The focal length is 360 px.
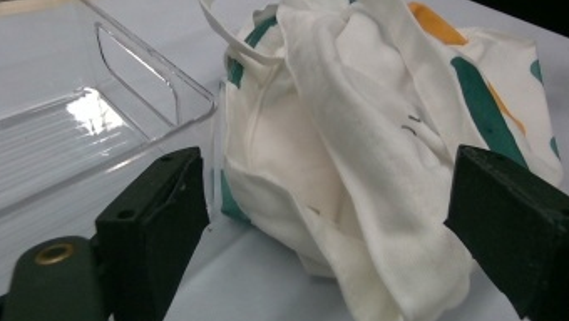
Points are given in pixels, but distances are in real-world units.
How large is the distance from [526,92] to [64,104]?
0.372 m

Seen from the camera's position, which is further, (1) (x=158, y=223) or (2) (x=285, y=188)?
(2) (x=285, y=188)

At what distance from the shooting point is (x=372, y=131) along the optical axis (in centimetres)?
14.8

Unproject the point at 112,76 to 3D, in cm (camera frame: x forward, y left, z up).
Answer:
(27.9, 13.2, 6.5)

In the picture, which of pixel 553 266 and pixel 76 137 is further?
pixel 76 137

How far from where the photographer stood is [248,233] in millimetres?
207

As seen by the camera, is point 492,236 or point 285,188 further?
point 285,188

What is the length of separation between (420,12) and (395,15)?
171 millimetres

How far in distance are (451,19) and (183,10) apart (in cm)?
34.3

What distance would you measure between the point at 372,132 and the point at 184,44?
250mm

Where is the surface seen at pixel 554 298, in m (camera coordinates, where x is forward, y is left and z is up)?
(0.064, -0.048, -0.025)

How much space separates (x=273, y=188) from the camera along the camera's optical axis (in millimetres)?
162

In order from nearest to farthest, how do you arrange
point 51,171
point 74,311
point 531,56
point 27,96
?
point 74,311, point 51,171, point 27,96, point 531,56

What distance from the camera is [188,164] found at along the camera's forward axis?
83mm

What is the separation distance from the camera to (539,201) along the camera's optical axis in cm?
6.8

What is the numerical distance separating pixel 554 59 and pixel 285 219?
44.7 centimetres

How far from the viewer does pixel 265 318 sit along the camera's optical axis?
176 millimetres

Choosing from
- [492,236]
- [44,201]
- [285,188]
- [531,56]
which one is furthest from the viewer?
[531,56]

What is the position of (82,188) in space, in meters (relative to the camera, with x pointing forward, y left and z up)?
(0.132, 0.073, -0.010)

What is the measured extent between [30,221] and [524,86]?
0.366m

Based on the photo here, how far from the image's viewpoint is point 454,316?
188 millimetres

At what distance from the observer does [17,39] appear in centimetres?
30.6

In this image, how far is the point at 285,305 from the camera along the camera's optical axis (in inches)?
7.15
